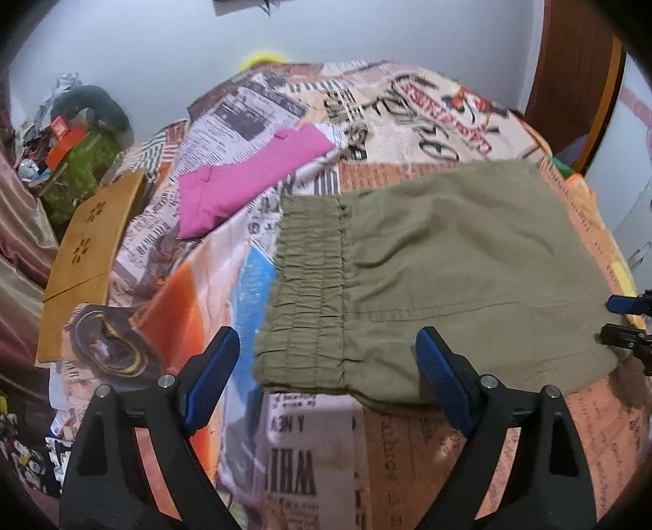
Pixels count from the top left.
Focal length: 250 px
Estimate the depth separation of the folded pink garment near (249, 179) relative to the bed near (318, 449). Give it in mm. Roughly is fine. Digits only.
207
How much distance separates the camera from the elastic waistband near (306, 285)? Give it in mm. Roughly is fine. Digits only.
170
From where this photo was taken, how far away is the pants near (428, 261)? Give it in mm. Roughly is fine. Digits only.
179
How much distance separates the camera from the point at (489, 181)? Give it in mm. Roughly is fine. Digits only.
247
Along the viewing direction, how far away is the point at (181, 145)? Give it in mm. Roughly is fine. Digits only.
453
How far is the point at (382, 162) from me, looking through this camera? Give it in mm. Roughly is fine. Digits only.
313
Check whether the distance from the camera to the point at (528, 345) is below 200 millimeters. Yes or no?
yes
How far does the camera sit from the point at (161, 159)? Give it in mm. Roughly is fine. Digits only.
620
